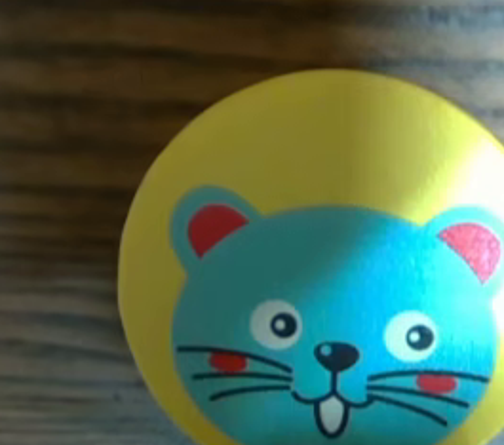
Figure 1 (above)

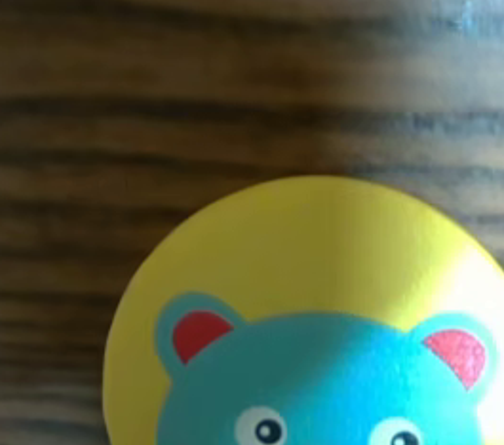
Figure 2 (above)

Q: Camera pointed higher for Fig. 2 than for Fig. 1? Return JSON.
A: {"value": "yes"}
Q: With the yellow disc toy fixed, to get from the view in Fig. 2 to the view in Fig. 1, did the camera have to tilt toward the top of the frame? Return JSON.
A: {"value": "no"}
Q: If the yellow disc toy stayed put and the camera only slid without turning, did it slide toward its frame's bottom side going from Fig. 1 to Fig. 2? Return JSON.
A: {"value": "no"}
